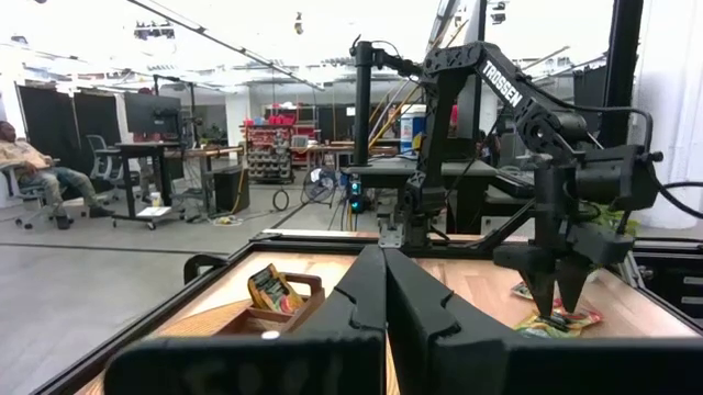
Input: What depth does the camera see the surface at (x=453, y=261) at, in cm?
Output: 70 cm, roughly.
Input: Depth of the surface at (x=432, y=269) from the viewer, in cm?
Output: Depth: 67 cm.
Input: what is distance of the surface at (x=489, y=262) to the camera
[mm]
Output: Roughly 691 mm.
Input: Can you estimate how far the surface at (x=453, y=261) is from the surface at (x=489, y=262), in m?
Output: Roughly 0.07 m.
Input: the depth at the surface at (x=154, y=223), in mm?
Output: The surface at (x=154, y=223) sits about 3594 mm away.
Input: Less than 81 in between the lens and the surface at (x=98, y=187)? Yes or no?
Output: no
